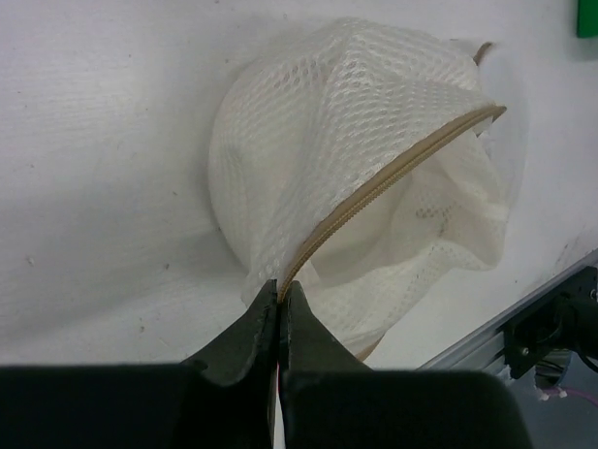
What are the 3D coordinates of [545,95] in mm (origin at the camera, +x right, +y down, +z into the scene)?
(258, -135, 384)

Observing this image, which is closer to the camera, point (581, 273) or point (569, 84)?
point (569, 84)

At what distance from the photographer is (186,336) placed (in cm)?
22.0

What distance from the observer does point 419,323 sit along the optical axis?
327 mm

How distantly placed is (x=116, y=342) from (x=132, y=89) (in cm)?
13.0

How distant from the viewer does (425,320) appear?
0.331m

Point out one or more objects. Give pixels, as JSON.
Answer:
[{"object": "cream-white round mesh laundry bag", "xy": [323, 134]}, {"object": "tan zip band", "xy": [381, 177]}]

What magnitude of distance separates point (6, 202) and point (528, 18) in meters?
0.436

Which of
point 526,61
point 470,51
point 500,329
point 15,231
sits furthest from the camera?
point 500,329

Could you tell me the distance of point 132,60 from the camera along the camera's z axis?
0.186 m

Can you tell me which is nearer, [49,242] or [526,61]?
[49,242]

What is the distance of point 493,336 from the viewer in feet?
1.283

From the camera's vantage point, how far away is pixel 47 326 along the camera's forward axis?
0.183 m

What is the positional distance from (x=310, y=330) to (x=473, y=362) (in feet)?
1.145

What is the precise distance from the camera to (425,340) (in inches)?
13.20

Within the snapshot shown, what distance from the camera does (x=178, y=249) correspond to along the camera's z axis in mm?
211

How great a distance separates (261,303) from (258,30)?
0.168 metres

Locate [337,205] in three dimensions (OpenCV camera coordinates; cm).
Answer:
(1.4, -0.7, 13.5)
